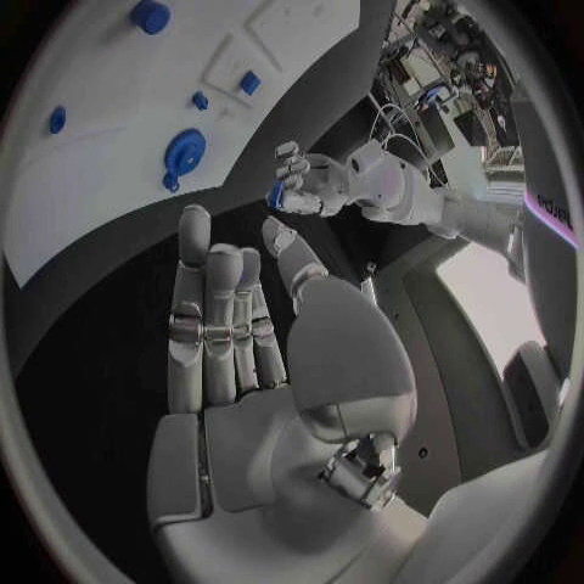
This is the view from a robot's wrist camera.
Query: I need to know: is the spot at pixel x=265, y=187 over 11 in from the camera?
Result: yes
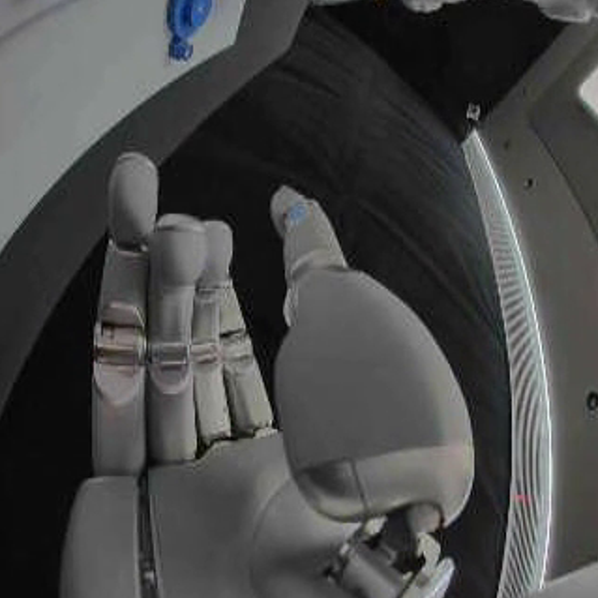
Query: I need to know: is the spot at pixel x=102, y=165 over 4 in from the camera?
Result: yes
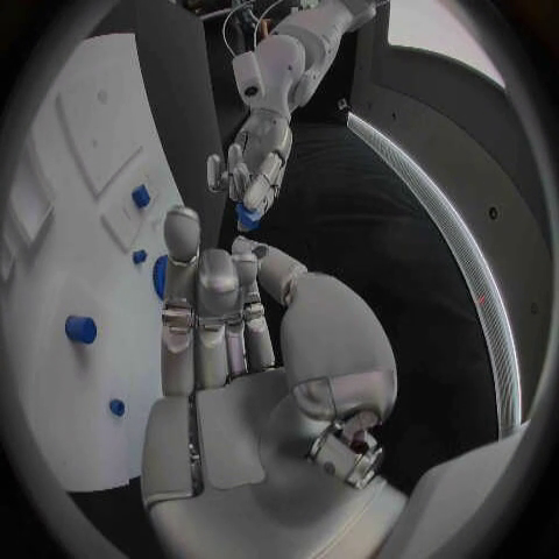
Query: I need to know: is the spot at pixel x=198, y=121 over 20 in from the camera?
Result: no
